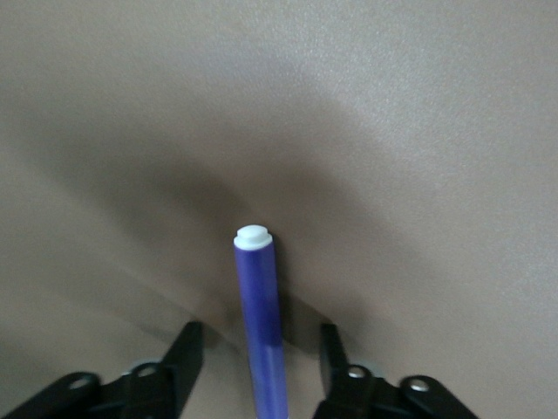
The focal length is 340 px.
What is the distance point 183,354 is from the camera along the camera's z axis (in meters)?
0.131

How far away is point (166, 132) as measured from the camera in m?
0.119

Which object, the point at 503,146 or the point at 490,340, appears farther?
the point at 490,340

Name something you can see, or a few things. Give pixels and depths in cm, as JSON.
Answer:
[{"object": "pen", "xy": [256, 288], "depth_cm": 12.5}]

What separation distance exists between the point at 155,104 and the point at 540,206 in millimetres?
145

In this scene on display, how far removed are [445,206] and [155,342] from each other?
13.3 centimetres

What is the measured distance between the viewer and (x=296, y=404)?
6.23 inches

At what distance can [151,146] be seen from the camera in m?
0.120

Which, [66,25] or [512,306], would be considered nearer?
[66,25]

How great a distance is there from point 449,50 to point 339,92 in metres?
0.037

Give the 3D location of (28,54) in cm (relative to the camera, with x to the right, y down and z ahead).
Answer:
(-8.4, -5.3, 11.1)

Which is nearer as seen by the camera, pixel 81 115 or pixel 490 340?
pixel 81 115

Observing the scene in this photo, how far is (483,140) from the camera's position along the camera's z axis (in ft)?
0.388

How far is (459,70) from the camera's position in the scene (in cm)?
11.1

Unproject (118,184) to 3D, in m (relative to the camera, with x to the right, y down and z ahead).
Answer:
(-0.061, -0.011, 0.125)

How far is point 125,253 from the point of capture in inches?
5.28

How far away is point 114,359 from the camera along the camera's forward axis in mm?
151

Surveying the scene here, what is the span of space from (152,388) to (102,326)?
0.185ft
